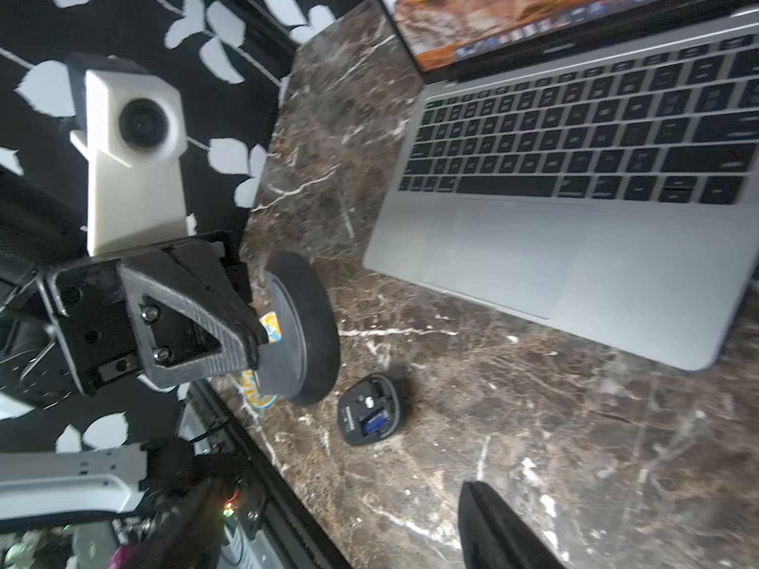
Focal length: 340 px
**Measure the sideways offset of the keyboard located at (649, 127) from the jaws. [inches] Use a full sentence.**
I need to move sideways to line up with the keyboard located at (649, 127), and the move is 9 inches right.

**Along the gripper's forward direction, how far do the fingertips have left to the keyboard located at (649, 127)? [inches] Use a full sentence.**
Depth-wise, along the approach, the keyboard located at (649, 127) lies in front of the fingers by 8 inches.

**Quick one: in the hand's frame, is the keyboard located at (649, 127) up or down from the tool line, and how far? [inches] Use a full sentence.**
The up/down move of the end effector in its own frame that lines it up with the keyboard located at (649, 127) is 3 inches up.

